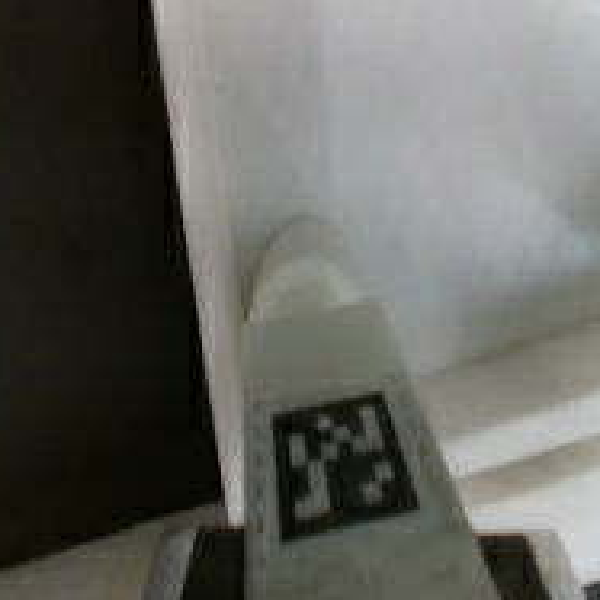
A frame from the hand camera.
I'd like to know which is nearer the camera: the surface at [101, 20] or the leg at [344, 425]. Tell me briefly. The leg at [344, 425] is closer to the camera.
i need the depth for the surface at [319, 139]
Tell me briefly. Roughly 143 millimeters from the viewpoint.
Does the camera see the surface at [415, 518] at a greater distance than the surface at [94, 470]? No
Depth of the surface at [178, 136] from the viewer? Tell me briefly. Estimated at 116 millimeters.
